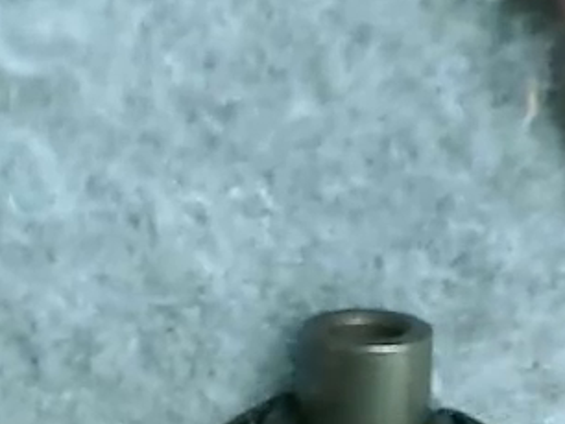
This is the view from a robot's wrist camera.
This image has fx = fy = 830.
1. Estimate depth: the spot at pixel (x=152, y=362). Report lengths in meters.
0.122
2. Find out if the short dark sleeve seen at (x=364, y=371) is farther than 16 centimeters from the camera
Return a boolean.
False
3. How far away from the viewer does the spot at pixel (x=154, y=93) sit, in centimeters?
11.5
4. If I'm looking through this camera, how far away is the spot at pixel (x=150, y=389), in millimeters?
123
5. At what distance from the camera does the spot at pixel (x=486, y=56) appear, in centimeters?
10.9
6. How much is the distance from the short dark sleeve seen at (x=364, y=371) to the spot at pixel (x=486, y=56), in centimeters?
4.4
